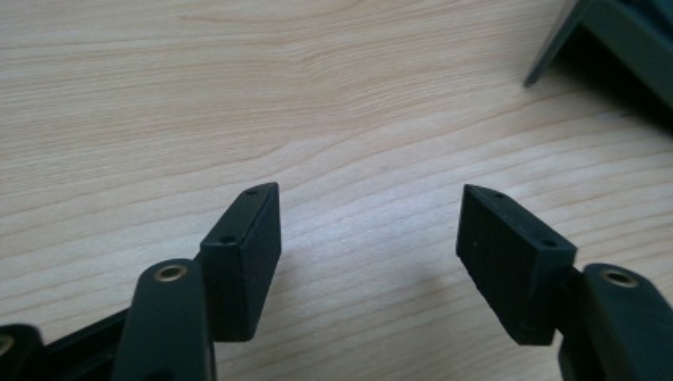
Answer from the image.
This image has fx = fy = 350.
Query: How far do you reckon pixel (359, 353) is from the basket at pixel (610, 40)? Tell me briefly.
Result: approx 0.152 metres
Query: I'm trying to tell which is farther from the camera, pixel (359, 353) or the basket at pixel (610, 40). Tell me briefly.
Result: The basket at pixel (610, 40) is farther.
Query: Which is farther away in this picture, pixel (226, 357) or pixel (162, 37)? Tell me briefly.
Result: Pixel (162, 37).
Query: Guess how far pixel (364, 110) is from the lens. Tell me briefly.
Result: Approximately 0.152 metres.
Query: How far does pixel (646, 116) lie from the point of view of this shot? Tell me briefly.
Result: Pixel (646, 116) sits about 0.159 metres away.
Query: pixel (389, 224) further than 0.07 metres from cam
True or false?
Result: true
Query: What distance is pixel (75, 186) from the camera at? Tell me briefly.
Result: The camera is 0.125 metres from pixel (75, 186).
